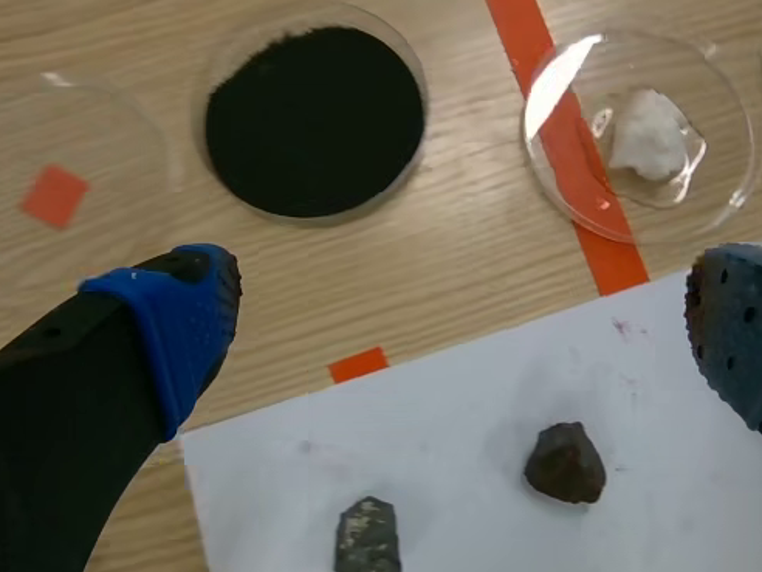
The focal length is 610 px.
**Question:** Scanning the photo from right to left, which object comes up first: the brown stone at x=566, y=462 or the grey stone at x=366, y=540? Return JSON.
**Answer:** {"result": "the brown stone"}

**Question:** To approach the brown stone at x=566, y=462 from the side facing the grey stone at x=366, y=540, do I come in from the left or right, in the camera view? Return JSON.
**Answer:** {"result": "left"}

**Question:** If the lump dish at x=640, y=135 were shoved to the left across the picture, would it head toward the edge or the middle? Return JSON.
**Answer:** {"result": "the middle"}

